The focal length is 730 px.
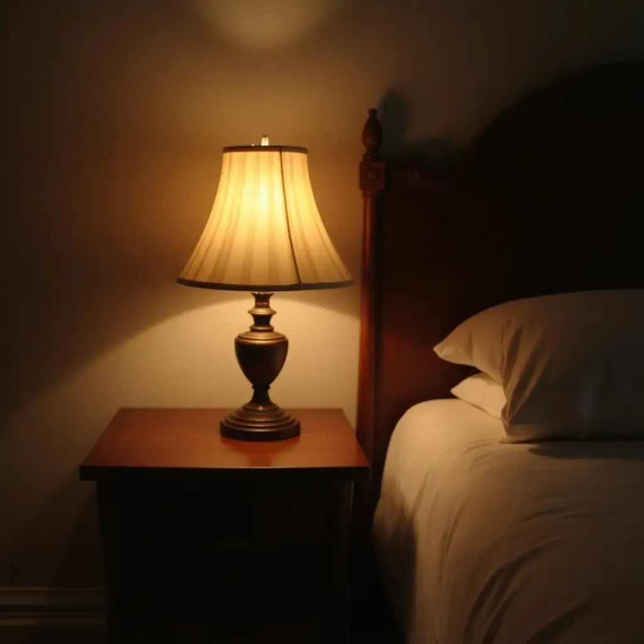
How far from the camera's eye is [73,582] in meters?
1.74

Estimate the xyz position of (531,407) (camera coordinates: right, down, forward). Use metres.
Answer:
(0.36, 0.15, 1.25)

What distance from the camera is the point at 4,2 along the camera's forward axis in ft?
5.03

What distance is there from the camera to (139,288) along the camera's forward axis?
5.39ft

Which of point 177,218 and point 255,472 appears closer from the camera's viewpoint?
point 255,472

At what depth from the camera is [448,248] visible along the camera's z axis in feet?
5.26

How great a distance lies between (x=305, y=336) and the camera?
1.67 meters

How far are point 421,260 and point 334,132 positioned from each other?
0.34 m

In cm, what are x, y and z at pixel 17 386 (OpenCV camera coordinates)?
(-69, 15, 167)

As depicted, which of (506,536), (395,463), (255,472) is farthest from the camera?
(395,463)

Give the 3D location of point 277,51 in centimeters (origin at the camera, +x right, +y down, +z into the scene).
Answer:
(-10, -58, 158)

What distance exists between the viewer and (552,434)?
125cm

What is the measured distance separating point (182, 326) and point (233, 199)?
1.40ft

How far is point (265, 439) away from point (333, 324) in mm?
371

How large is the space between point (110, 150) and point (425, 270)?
0.74 m

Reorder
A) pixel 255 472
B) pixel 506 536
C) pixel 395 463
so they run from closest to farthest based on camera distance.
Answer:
pixel 506 536
pixel 255 472
pixel 395 463

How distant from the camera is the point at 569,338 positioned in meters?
1.30

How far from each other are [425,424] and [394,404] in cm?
20

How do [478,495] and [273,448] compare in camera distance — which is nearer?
[478,495]

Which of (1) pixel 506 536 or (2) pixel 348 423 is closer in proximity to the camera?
(1) pixel 506 536

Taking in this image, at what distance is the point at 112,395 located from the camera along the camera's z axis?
5.52 feet

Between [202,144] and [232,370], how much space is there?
51 centimetres

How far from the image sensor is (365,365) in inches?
64.4
